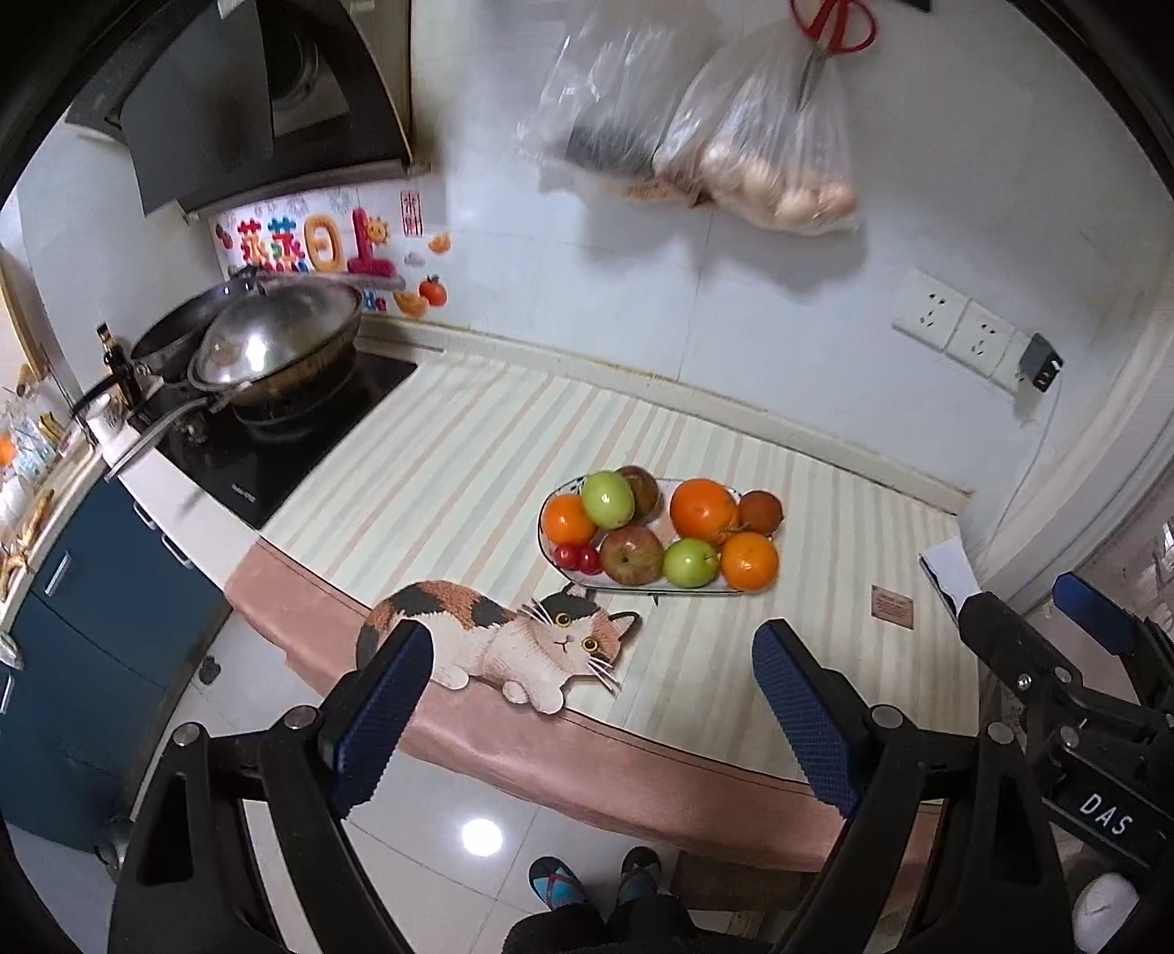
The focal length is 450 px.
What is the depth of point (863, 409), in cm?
56.9
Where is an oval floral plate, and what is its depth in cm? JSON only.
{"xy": [588, 581], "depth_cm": 46.6}
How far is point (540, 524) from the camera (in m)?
0.507
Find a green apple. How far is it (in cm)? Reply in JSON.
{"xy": [605, 494], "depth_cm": 45.0}
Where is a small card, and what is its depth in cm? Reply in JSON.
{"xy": [890, 607], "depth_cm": 48.2}
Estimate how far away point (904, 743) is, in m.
0.060
